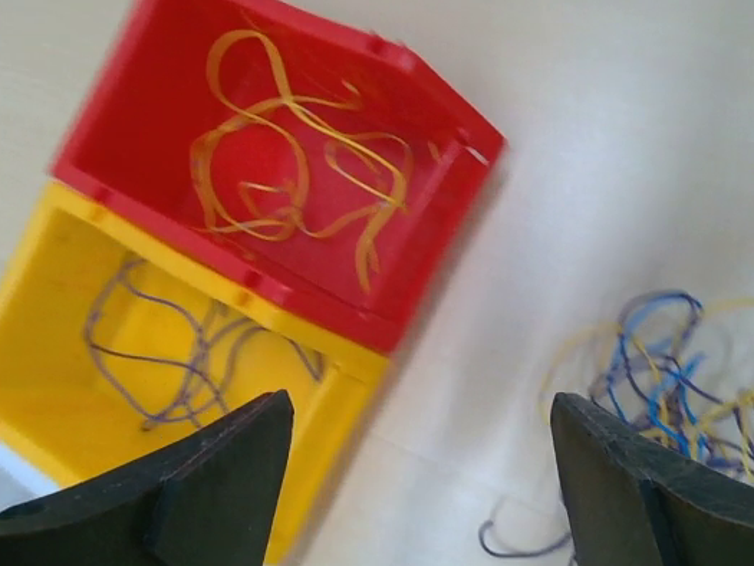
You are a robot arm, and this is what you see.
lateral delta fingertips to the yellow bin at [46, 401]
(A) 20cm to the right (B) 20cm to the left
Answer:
(B) 20cm to the left
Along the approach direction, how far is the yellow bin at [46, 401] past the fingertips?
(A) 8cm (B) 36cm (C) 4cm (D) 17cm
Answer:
(A) 8cm
